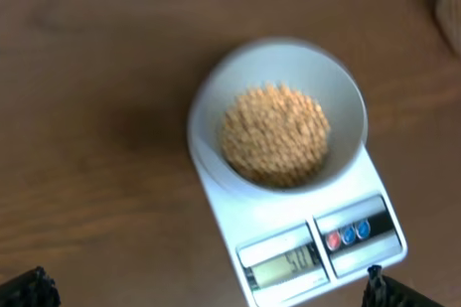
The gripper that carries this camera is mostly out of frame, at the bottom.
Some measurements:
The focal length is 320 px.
> In the gripper's camera frame: up or down to point at the bowl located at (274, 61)?
up
> How much more must the gripper move forward for its fingers to be level with the scale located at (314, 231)? A rough figure will do.
6in
> left shift needed to align gripper with the bowl? Yes or no?
no
> The scale: left or right of the hand?
right
> How much further along its pointing direction must the tool tip go to reach the level of the bowl? A rough figure will do.
8in
